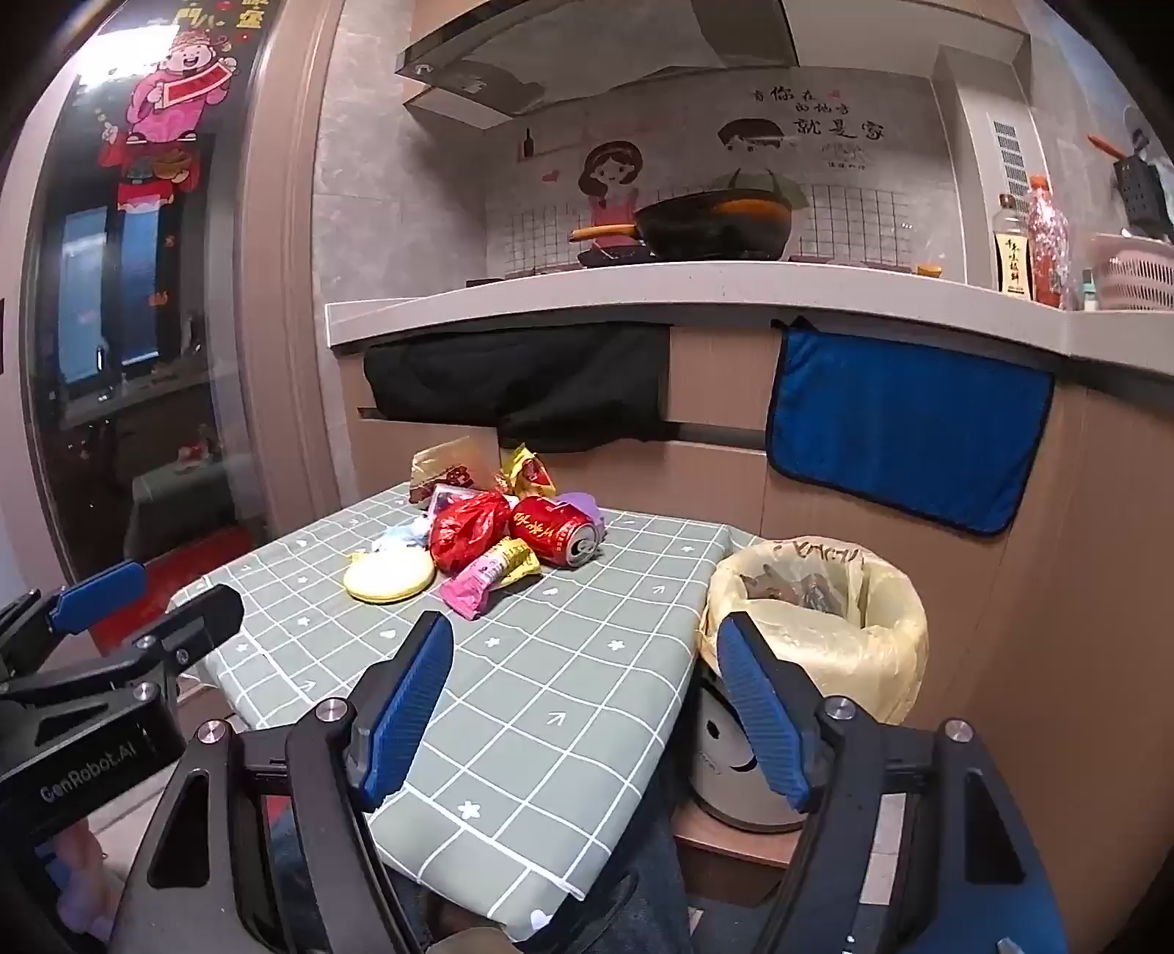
Operator: Hey, how wide's the red can?
Robot: 68 mm
Operator: What's the span of the red can along its longest direction?
Robot: 111 mm
Operator: If you measured the red bag with a tape, what would you get along its longest side?
Robot: 101 mm
Operator: What's the distance to the blue towel from the camera position?
Robot: 422 mm
